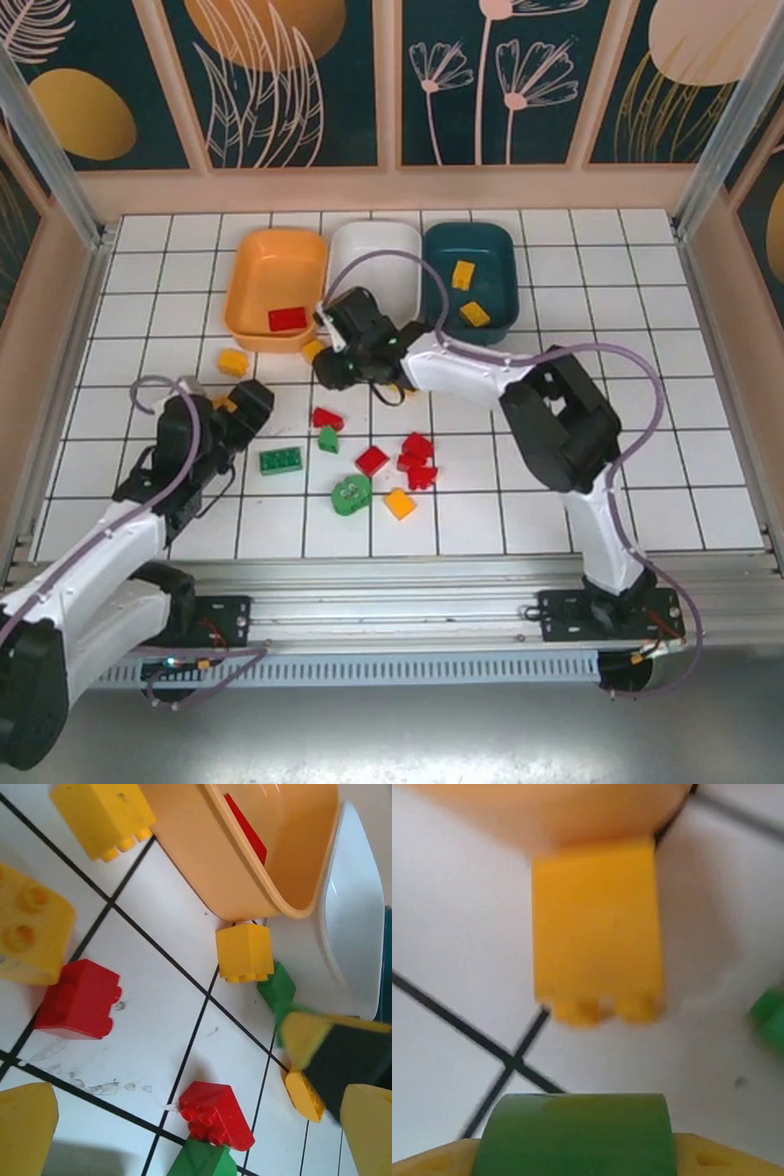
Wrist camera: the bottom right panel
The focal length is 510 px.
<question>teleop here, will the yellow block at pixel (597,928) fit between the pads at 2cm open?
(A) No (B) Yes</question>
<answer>A</answer>
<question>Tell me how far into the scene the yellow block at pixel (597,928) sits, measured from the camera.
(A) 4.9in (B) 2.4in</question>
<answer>A</answer>
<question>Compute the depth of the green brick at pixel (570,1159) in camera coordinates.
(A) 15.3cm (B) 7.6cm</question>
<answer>B</answer>
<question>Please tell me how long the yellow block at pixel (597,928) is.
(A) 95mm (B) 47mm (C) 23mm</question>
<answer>B</answer>
